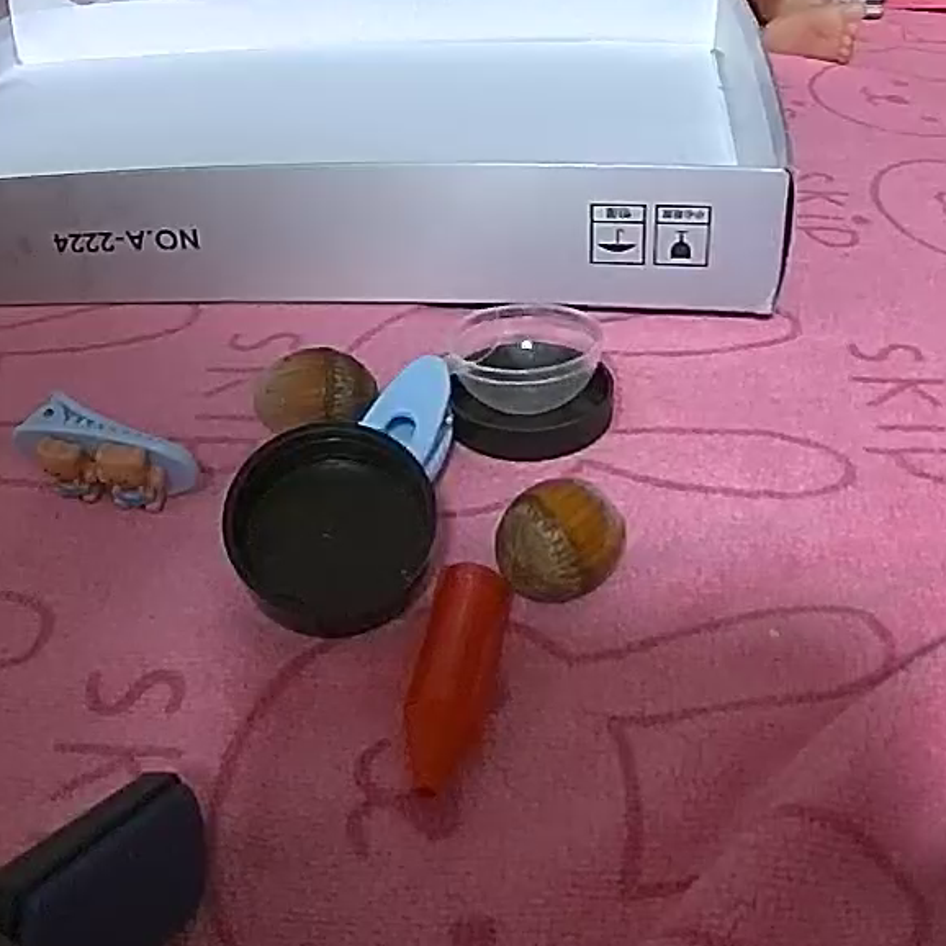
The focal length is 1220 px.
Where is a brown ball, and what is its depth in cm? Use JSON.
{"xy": [563, 532], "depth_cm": 19.3}
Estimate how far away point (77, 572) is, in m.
0.199
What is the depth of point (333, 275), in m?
0.270
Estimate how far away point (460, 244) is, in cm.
26.5
